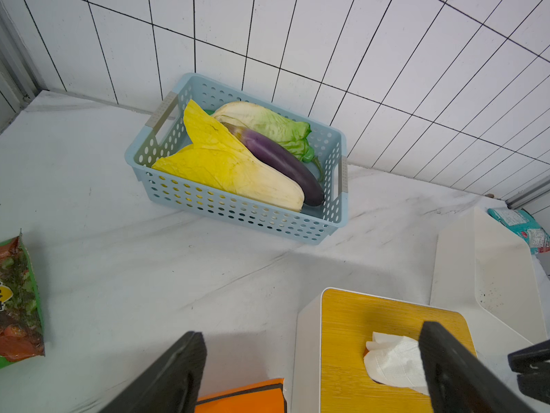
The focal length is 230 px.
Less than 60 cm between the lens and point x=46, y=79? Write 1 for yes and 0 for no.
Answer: 1
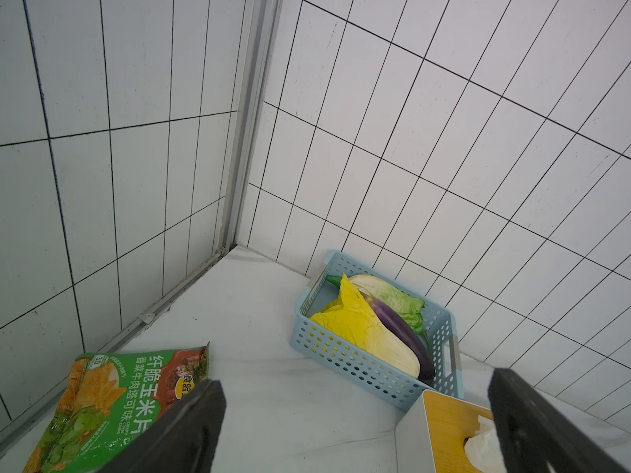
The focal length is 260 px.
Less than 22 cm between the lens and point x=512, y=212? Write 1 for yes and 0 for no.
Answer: 0
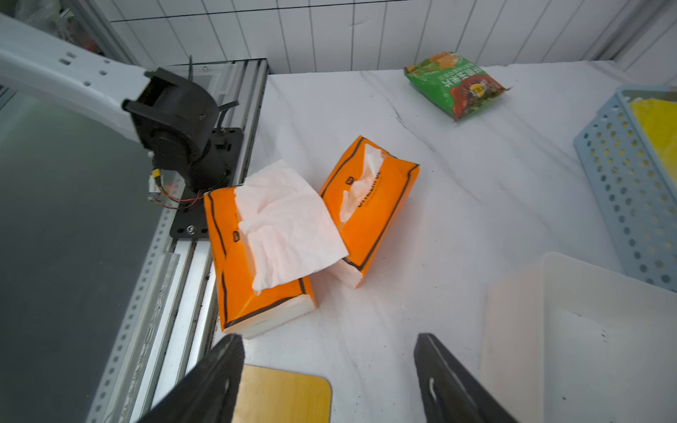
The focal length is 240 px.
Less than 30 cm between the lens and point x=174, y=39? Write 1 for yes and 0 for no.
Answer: 0
